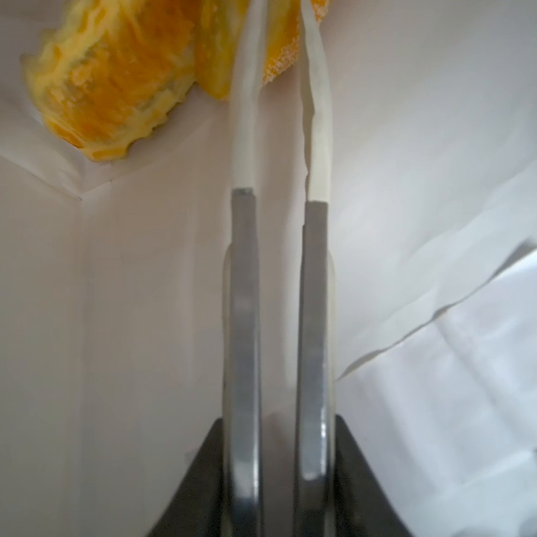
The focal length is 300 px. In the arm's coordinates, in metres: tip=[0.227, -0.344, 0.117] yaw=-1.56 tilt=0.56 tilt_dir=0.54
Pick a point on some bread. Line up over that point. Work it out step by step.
Bread: at (111, 88)
Spot straight below the gripper: (269, 439)
Offset right in the image ~ -0.096 m
Offset up in the image ~ 0.137 m
Image right, in the arm's axes = (cos(yaw), sin(yaw)) = (cos(-1.56), sin(-1.56)) = (0.011, -1.000)
Image up, in the arm's axes = (-sin(yaw), cos(yaw)) = (1.000, 0.011)
Move = offset right * image right + offset up * image up = -0.096 * (0.011, -1.000) + 0.137 * (1.000, 0.011) = (0.136, 0.098) m
Goal = tip + move = (0.227, -0.344) + (0.136, 0.098) = (0.363, -0.246) m
Length of the move = sqrt(0.136**2 + 0.098**2) = 0.168 m
Lined up before moving (within 0.02 m)? 0.168 >= 0.02, so no
